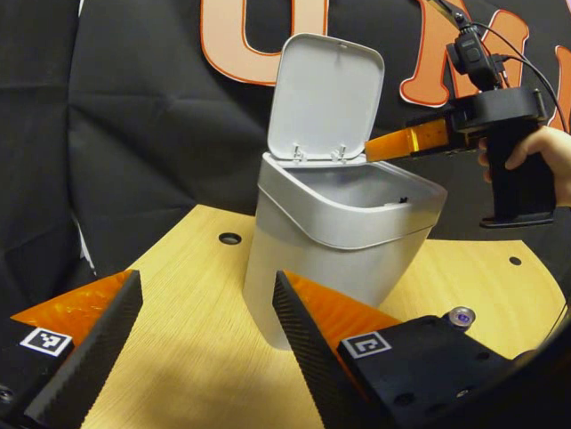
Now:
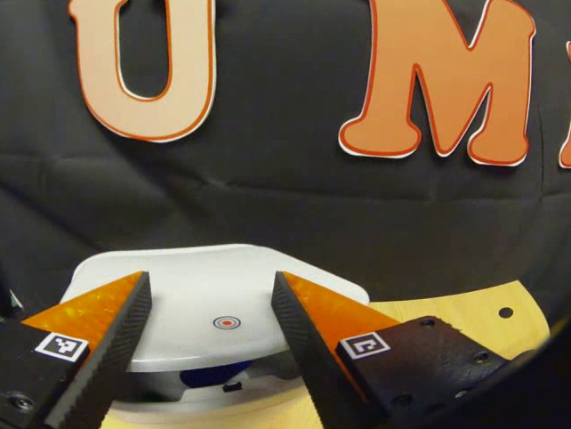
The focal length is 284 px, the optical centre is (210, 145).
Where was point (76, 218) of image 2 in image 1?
[182, 154]
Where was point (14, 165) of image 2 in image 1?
[126, 108]
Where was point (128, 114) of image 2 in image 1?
[248, 66]
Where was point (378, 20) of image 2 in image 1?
[426, 22]
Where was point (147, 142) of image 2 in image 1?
[261, 86]
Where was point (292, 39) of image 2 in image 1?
[374, 28]
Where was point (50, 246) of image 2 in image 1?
[137, 187]
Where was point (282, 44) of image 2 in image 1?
[368, 30]
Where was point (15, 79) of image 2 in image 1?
[135, 32]
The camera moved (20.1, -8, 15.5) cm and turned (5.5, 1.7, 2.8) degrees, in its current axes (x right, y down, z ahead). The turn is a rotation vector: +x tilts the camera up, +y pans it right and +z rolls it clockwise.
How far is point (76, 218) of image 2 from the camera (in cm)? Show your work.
Same point in image 1: (182, 154)
Lens distortion: too large to triangulate
Depth by eye ≈ 54.6 cm
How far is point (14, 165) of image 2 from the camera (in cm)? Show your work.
Same point in image 1: (126, 108)
Lens distortion: too large to triangulate
Depth by eye ≈ 52.1 cm
